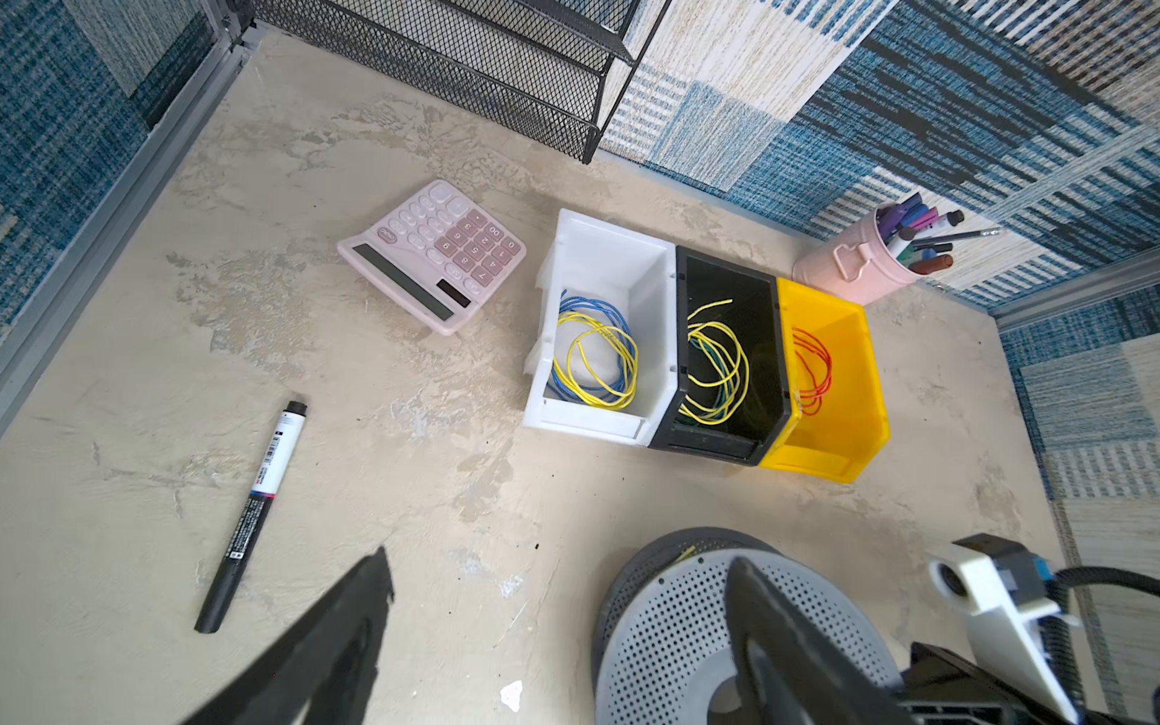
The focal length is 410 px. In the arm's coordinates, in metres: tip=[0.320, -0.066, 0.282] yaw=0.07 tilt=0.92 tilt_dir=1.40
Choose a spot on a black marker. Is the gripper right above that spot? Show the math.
Black marker: at (260, 502)
Where the gripper would land: (452, 557)
Offset right in the image ~ -0.138 m
Offset up in the image ~ 0.035 m
Image right, in the arm's axes = (cos(yaw), sin(yaw)) = (cos(0.07), sin(0.07)) = (0.998, 0.070)
Image up, in the arm's axes = (-sin(yaw), cos(yaw)) = (-0.070, 0.998)
Move = offset right * image right + offset up * image up = -0.138 * (0.998, 0.070) + 0.035 * (-0.070, 0.998) = (-0.140, 0.025) m
Target = tip + move = (0.320, -0.066) + (-0.140, 0.025) = (0.180, -0.041) m
Distance to move = sqrt((-0.140)**2 + 0.025**2) = 0.142 m
Lined up (within 0.02 m)? 0.142 >= 0.02, so no
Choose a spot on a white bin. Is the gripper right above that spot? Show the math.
White bin: at (606, 263)
Where the gripper would land: (452, 557)
Offset right in the image ~ 0.122 m
Offset up in the image ~ 0.252 m
Image right, in the arm's axes = (cos(yaw), sin(yaw)) = (cos(0.07), sin(0.07)) = (0.998, 0.070)
Image up, in the arm's axes = (-sin(yaw), cos(yaw)) = (-0.070, 0.998)
Move = offset right * image right + offset up * image up = 0.122 * (0.998, 0.070) + 0.252 * (-0.070, 0.998) = (0.104, 0.260) m
Target = tip + move = (0.320, -0.066) + (0.104, 0.260) = (0.424, 0.194) m
Distance to move = sqrt(0.104**2 + 0.260**2) = 0.280 m
Lined up (within 0.02 m)? 0.280 >= 0.02, so no
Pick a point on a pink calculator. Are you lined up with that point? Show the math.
Pink calculator: at (437, 252)
Where the gripper would land: (452, 557)
Offset right in the image ~ -0.041 m
Offset up in the image ~ 0.243 m
Image right, in the arm's axes = (cos(yaw), sin(yaw)) = (cos(0.07), sin(0.07)) = (0.998, 0.070)
Image up, in the arm's axes = (-sin(yaw), cos(yaw)) = (-0.070, 0.998)
Move = offset right * image right + offset up * image up = -0.041 * (0.998, 0.070) + 0.243 * (-0.070, 0.998) = (-0.058, 0.240) m
Target = tip + move = (0.320, -0.066) + (-0.058, 0.240) = (0.262, 0.174) m
Distance to move = sqrt((-0.058)**2 + 0.240**2) = 0.247 m
Lined up (within 0.02 m)? 0.247 >= 0.02, so no
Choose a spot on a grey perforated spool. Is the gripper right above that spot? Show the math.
Grey perforated spool: at (666, 663)
Where the gripper would land: (452, 557)
Offset right in the image ~ 0.137 m
Offset up in the image ~ -0.060 m
Image right, in the arm's axes = (cos(yaw), sin(yaw)) = (cos(0.07), sin(0.07)) = (0.998, 0.070)
Image up, in the arm's axes = (-sin(yaw), cos(yaw)) = (-0.070, 0.998)
Move = offset right * image right + offset up * image up = 0.137 * (0.998, 0.070) + (-0.060) * (-0.070, 0.998) = (0.141, -0.050) m
Target = tip + move = (0.320, -0.066) + (0.141, -0.050) = (0.461, -0.116) m
Distance to move = sqrt(0.141**2 + (-0.050)**2) = 0.150 m
Lined up (within 0.02 m)? 0.150 >= 0.02, so no
